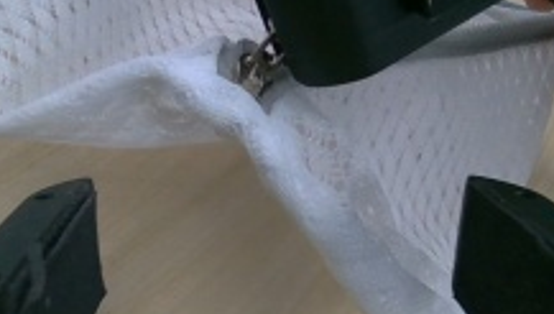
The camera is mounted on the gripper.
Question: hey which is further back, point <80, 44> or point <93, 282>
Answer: Point <80, 44>

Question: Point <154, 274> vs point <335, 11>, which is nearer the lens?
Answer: Point <335, 11>

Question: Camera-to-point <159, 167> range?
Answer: 0.172 meters

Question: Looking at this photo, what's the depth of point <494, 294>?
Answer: 0.091 meters

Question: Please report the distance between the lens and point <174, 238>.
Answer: 0.164 meters

